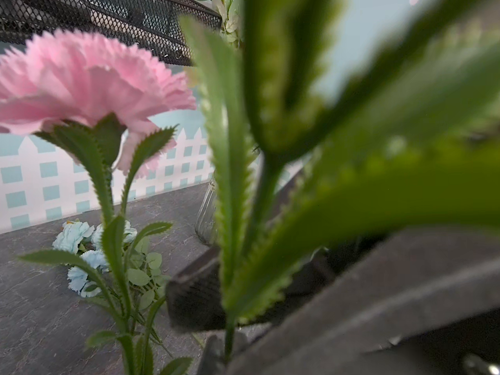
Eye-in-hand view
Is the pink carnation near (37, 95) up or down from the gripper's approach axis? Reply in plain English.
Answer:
For pointing at the pink carnation near (37, 95), the required vertical shift in the end effector's frame is up.
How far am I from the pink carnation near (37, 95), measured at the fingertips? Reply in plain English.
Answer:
The gap between the jaw tips and the pink carnation near (37, 95) is about 9.7cm.
